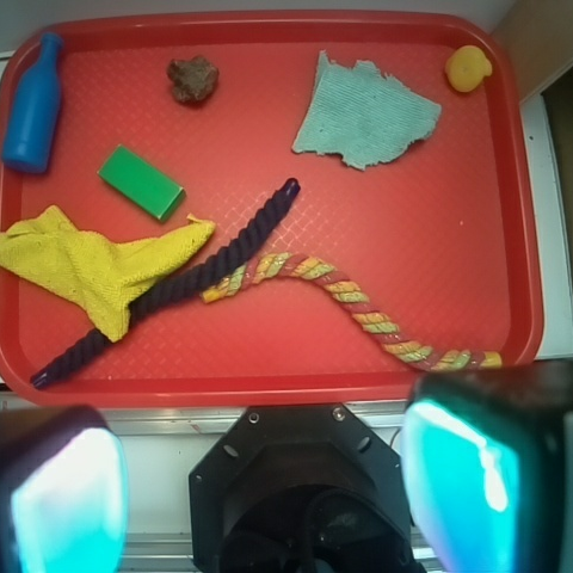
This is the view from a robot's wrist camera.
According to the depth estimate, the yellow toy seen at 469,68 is 306 millimeters from the camera.
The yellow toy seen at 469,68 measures 37 millimeters across.
